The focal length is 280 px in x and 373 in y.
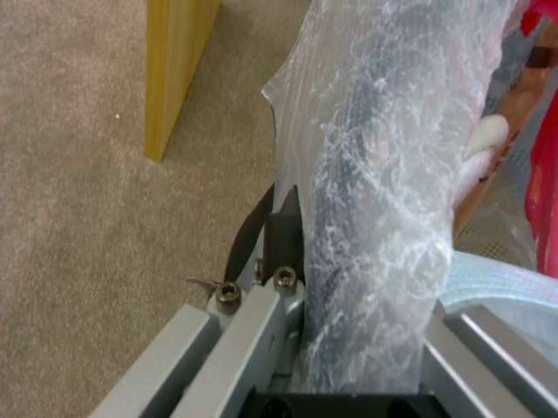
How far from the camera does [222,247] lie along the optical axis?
413 mm

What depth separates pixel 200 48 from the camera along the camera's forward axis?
506 mm

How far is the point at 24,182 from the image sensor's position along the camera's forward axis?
34.8 cm

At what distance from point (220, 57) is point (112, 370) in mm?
442

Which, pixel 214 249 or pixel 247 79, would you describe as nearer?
pixel 214 249

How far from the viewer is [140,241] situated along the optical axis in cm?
37.3

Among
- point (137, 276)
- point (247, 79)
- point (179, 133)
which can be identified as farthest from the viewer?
point (247, 79)

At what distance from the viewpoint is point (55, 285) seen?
0.320m

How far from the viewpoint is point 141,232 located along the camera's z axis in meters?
0.378

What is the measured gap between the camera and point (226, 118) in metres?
0.505

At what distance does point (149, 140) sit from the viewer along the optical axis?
0.397 metres

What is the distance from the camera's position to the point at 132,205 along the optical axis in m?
0.387

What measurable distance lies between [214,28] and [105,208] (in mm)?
361

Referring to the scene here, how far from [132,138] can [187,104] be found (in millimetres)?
105

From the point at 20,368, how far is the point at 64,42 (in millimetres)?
365

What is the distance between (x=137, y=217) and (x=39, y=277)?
11.5 cm

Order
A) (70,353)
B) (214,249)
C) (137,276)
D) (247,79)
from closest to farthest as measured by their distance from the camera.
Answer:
1. (70,353)
2. (137,276)
3. (214,249)
4. (247,79)

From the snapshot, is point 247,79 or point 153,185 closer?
point 153,185

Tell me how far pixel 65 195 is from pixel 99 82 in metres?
0.158

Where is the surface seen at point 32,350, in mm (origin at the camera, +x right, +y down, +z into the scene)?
(-255, 110, 291)

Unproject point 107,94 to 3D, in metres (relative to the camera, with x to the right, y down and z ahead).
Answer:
(-0.265, -0.134, 0.436)

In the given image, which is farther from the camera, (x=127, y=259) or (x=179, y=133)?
(x=179, y=133)

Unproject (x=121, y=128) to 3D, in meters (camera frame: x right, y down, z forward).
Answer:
(-0.236, -0.093, 0.423)
